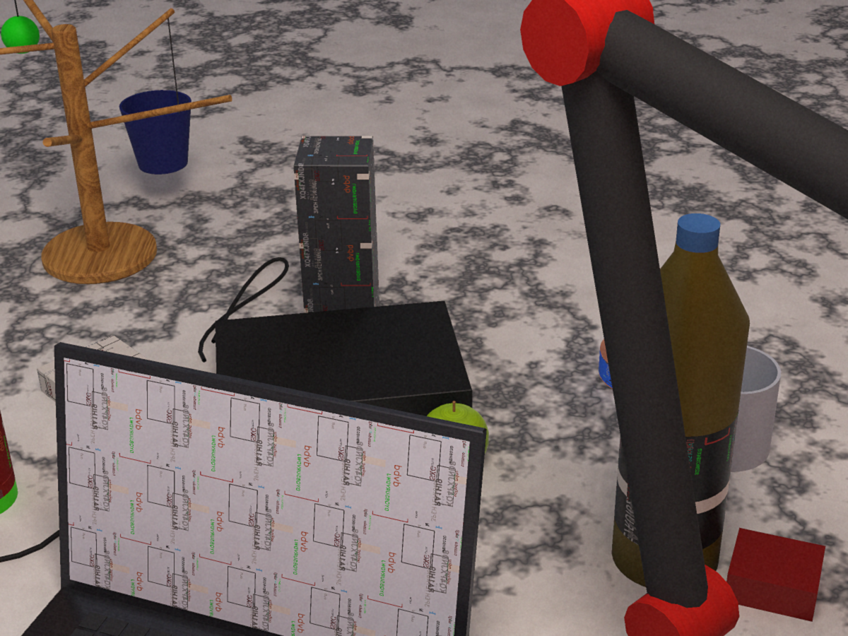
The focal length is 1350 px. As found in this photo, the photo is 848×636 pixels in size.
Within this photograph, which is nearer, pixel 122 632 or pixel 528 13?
pixel 528 13

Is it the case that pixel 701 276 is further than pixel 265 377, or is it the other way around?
pixel 265 377

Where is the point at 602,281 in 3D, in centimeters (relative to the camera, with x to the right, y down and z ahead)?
(11.0, -2.3, 83.7)

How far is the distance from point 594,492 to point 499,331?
278 mm

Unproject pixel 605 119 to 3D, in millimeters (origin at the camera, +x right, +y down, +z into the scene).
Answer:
(107, -116, 794)

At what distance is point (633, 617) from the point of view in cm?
92.4

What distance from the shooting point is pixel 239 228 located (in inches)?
64.24

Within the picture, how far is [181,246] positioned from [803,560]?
834 millimetres

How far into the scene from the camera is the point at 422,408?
1263 millimetres

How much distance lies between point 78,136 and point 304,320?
341 mm

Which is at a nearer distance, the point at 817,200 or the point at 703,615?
the point at 817,200

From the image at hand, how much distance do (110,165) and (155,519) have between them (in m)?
0.86

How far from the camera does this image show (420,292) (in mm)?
1495

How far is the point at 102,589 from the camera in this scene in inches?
42.22

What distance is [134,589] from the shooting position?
1.06 meters

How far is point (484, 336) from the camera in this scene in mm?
1418

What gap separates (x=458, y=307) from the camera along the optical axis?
146.7cm
